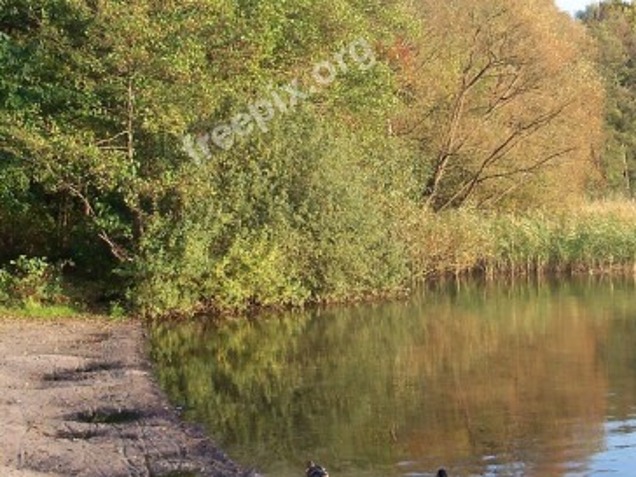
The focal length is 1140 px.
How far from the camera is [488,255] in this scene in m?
38.5

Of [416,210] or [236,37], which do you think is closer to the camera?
[236,37]

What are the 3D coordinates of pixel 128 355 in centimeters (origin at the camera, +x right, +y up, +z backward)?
(-362, -222, -2202)

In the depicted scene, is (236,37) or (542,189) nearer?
(236,37)

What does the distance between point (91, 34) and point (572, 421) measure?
14328 millimetres

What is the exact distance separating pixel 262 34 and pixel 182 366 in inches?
376

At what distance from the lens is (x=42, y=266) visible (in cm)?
2736

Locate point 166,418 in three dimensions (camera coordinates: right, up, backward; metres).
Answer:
(-2.22, -2.63, -17.00)

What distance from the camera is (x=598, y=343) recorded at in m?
25.3

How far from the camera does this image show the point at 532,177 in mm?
42590

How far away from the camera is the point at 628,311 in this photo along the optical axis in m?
30.3

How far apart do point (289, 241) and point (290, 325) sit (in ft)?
7.87

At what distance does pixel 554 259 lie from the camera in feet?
129

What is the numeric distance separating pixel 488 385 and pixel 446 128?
22.6m

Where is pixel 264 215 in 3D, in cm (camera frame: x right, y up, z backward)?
(-133, 58, -2867)

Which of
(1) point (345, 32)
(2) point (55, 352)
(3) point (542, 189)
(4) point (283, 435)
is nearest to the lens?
(4) point (283, 435)

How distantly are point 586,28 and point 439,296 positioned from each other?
39.8 m

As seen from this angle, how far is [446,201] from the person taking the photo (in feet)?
142

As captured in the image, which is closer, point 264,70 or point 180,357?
point 180,357

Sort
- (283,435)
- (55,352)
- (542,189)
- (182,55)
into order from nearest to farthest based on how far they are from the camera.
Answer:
1. (283,435)
2. (55,352)
3. (182,55)
4. (542,189)

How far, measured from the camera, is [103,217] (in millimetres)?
27706

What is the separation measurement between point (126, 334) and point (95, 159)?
416 cm

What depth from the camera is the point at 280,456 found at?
15.5 m
